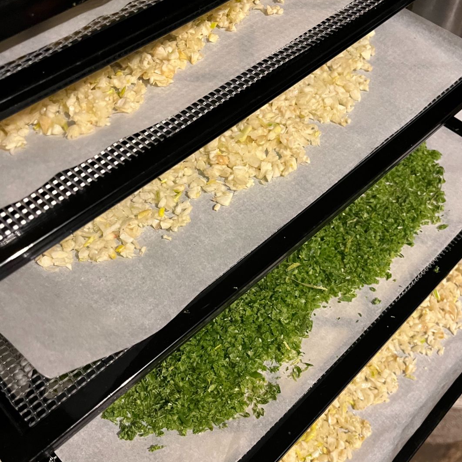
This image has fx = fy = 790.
Give an estimate of the overall length of the green herb pile at (281,309).
A: 0.294 metres B: 0.643 metres
=> A
